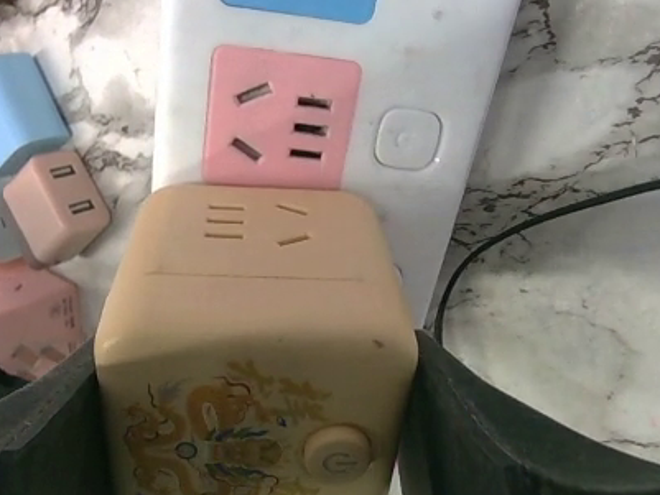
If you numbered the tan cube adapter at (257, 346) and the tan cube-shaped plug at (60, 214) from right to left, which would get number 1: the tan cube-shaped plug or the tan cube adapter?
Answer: the tan cube adapter
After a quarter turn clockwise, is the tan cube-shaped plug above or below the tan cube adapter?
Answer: above
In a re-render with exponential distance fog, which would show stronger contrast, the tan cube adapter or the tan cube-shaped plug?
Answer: the tan cube adapter
